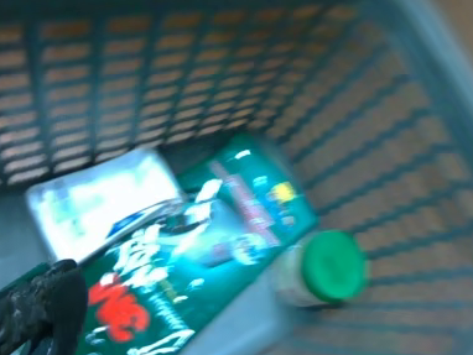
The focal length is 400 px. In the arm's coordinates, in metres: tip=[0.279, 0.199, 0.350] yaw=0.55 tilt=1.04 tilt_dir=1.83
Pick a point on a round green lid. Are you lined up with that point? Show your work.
Round green lid: pixel (333, 257)
Spot straight below the gripper: (125, 340)
Error right in the picture ≈ 0.167 m
Error up in the picture ≈ 0.075 m
Picture right, in the arm's axes = (cos(yaw), sin(yaw)) = (cos(0.55), sin(0.55)) = (0.853, 0.523)
Picture up, in the arm's axes = (-sin(yaw), cos(yaw)) = (-0.523, 0.853)
Move = error right · picture right + error up · picture up = 0.167 · (0.853, 0.523) + 0.075 · (-0.523, 0.853) = (0.103, 0.151) m
Goal = tip + move = (0.279, 0.199) + (0.103, 0.151) = (0.382, 0.350) m
Distance to move = √(0.103² + 0.151²) = 0.183 m
Lined up (within 0.02 m)? 0.183 ≥ 0.02, so no
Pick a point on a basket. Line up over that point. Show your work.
Basket: pixel (83, 53)
Spot straight below the gripper: (125, 340)
Error right in the picture ≈ -0.079 m
Error up in the picture ≈ 0.156 m
Picture right, in the arm's axes = (cos(yaw), sin(yaw)) = (cos(0.55), sin(0.55)) = (0.853, 0.523)
Picture up, in the arm's axes = (-sin(yaw), cos(yaw)) = (-0.523, 0.853)
Move = error right · picture right + error up · picture up = -0.079 · (0.853, 0.523) + 0.156 · (-0.523, 0.853) = (-0.149, 0.092) m
Goal = tip + move = (0.279, 0.199) + (-0.149, 0.092) = (0.130, 0.291) m
Distance to move = √((-0.149)² + 0.092²) = 0.175 m
Lined up before moving (within 0.02 m)? 0.175 ≥ 0.02, so no
